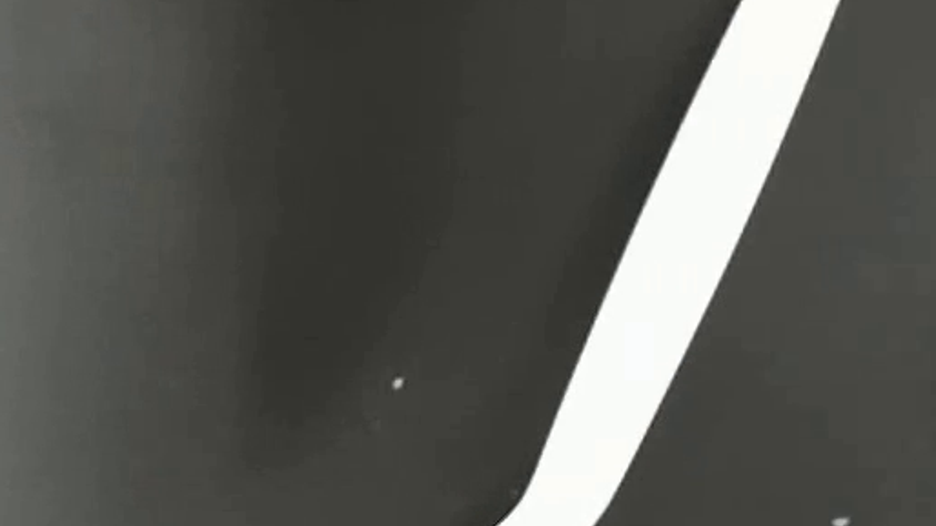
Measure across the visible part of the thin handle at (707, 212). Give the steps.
Physical size ≈ 1.4 cm
Edge pixels: (653, 188), (741, 228)
Size in pixels = √((741 - 653)² + (228 - 188)²) = 97 px
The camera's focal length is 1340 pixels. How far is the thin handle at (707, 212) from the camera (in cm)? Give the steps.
Distance = focal length × physical size / size in pixels = 1340 × 1.4 / 97 = 19.3 cm
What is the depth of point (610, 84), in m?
0.176
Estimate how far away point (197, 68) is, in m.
0.172
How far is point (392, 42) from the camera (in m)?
0.172
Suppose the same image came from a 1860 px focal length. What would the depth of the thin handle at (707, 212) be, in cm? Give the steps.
Distance = focal length × physical size / size in pixels = 1860 × 1.4 / 97 = 26.8 cm
